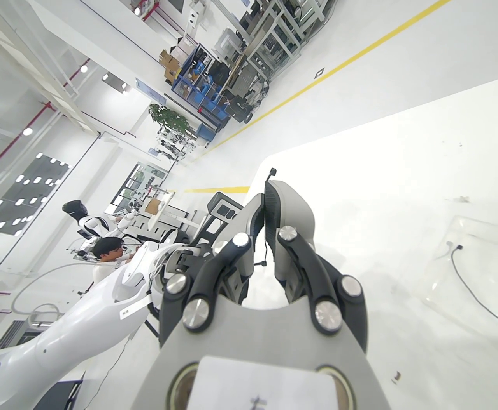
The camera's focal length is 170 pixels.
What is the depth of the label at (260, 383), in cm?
4.1
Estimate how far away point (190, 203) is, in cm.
376.2
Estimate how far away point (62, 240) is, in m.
4.498
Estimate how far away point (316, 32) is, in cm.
295.8
